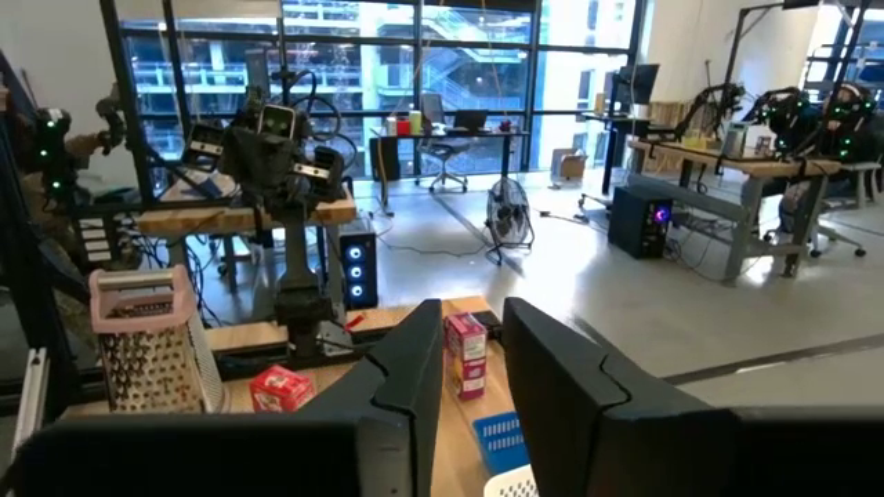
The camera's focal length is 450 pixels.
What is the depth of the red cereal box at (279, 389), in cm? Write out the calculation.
True size ≈ 8.0 cm
Edges: (250, 389), (314, 389)
Apparent size = 314 − 250 = 64 px
Distance = focal length × true size ÷ apparent size = 450 × 8.0 ÷ 64 = 56.2 cm
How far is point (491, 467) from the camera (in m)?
0.570
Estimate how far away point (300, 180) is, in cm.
53.8
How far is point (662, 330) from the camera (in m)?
2.457
